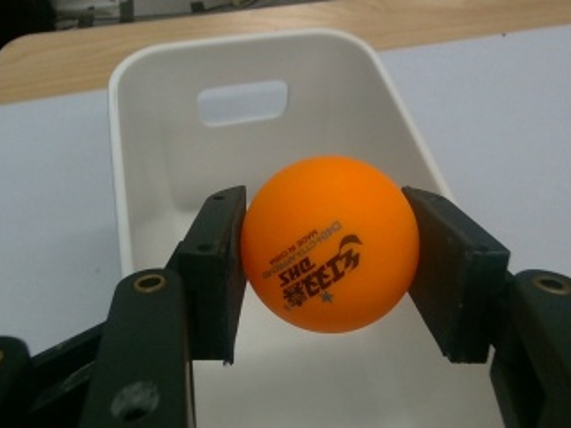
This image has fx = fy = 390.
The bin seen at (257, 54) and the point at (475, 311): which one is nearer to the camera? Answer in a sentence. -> The bin seen at (257, 54) and the point at (475, 311) differ in depth, and the closer of them is the point at (475, 311).
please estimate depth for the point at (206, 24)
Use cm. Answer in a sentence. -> Measured from the camera, the point at (206, 24) is 34.2 cm away.
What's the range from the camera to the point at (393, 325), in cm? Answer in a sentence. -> The distance from the camera to the point at (393, 325) is 18.6 cm.
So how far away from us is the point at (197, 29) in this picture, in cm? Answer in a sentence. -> From the lens, the point at (197, 29) is about 33.8 cm away.
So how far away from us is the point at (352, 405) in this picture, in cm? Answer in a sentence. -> The photo places the point at (352, 405) at a depth of 17.4 cm.
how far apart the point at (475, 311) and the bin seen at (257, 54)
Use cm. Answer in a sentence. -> The distance separating the point at (475, 311) and the bin seen at (257, 54) is roughly 12.5 cm.
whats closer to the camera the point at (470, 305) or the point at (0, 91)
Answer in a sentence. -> Measured from the camera, the closer of the point at (470, 305) and the point at (0, 91) is the point at (470, 305).
